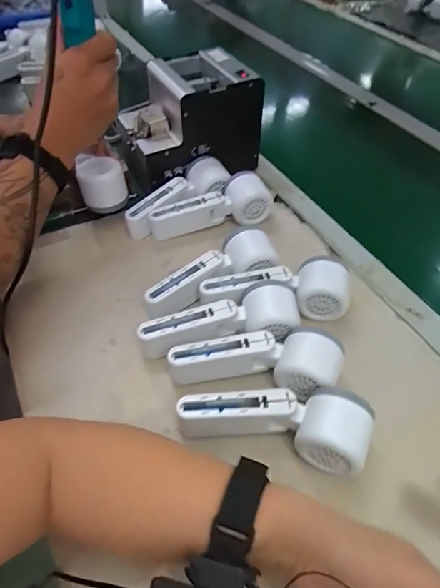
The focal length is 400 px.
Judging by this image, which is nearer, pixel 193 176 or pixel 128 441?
pixel 128 441

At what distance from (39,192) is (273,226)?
0.302 metres

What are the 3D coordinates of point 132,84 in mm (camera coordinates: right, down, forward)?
(-188, -449, 856)

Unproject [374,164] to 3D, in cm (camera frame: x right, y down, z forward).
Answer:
(53.7, -45.0, 138.2)

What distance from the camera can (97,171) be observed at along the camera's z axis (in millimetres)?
499

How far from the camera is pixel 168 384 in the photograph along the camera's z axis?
1.322 feet

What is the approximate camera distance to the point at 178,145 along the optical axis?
54.0 cm

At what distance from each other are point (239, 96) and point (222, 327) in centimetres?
31.6

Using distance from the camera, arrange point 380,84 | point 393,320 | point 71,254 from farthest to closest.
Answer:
point 380,84
point 71,254
point 393,320

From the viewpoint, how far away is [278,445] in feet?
1.191

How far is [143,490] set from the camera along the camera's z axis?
0.265 meters

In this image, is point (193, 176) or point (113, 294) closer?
point (113, 294)

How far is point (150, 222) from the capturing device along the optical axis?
1.701ft

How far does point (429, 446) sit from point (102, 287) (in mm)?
381

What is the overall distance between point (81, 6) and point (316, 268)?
1.196 ft

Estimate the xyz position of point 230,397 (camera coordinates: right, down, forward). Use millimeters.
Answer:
(9, 91, 352)

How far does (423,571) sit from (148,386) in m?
0.267

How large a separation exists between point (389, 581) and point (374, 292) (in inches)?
12.80

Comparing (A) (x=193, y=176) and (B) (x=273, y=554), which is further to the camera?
(A) (x=193, y=176)

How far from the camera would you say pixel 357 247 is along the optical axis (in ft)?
1.719

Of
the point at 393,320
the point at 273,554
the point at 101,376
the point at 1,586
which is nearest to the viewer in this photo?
the point at 273,554

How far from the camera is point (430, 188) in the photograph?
134.7 cm

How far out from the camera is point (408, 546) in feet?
0.730
